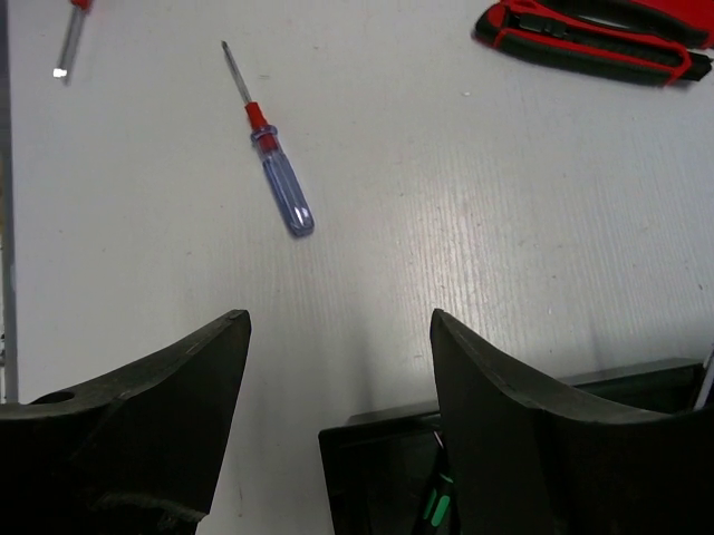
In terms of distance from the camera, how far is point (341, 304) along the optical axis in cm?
30.6

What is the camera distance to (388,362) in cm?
29.9

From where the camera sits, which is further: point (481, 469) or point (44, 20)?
point (44, 20)

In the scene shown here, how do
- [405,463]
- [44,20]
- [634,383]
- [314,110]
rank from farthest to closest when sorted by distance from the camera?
[44,20]
[314,110]
[405,463]
[634,383]

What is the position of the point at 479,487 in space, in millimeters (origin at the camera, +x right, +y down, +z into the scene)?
(27, 47, 94)

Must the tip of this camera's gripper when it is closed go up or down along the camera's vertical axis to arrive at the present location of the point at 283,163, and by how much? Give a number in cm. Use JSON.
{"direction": "up", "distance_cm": 9.5}

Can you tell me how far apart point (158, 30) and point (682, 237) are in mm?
417

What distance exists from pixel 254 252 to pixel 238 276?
21 mm

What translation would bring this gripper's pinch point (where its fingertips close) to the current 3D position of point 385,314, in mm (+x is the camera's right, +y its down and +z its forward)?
(26, 12, 154)

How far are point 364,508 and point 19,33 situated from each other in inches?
17.57

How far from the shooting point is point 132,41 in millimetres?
340

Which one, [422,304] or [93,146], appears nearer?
[422,304]

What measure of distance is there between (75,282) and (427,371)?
0.264 metres

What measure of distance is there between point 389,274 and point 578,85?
19.5 cm

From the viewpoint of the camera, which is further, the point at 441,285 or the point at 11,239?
the point at 11,239

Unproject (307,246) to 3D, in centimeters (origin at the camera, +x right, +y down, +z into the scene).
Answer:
(-3.6, -1.9, 31.2)

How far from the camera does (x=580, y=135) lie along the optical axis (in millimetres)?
310

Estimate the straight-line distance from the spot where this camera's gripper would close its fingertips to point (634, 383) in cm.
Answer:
16.2

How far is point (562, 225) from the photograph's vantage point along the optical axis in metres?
0.303

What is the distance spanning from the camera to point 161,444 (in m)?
0.085

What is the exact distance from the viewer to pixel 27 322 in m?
0.318

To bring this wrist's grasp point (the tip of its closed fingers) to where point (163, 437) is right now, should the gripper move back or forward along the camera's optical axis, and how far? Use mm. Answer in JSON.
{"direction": "back", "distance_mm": 63}

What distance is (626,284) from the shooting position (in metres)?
0.296

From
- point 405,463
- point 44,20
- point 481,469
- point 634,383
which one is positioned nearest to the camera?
point 481,469

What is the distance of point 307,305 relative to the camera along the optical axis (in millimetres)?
307

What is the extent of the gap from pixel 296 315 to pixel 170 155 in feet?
0.509

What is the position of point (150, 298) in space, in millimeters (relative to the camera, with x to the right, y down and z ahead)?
(-150, 17, 314)
